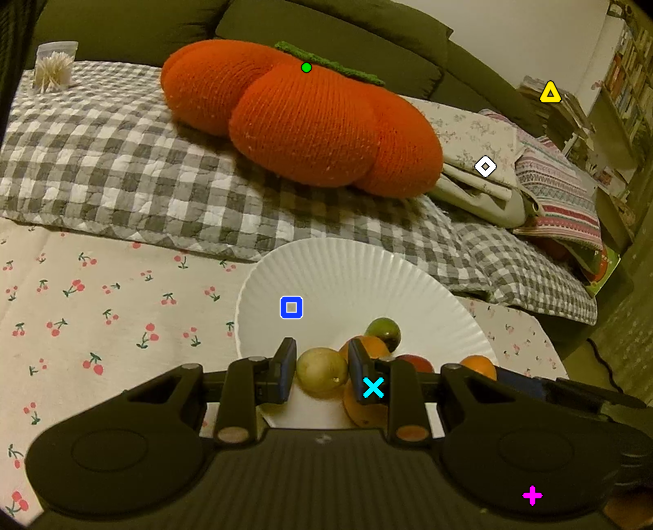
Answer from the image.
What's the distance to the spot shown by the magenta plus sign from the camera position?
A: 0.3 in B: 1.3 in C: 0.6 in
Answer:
B
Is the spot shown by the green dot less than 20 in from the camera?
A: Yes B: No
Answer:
A
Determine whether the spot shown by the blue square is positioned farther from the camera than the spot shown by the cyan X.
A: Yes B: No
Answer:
A
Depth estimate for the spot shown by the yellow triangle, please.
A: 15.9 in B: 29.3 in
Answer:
B
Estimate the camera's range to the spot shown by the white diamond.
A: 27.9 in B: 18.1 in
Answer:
B
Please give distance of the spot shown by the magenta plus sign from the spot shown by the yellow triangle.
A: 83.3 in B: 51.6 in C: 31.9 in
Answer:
B
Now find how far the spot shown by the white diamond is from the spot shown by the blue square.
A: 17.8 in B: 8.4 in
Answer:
A
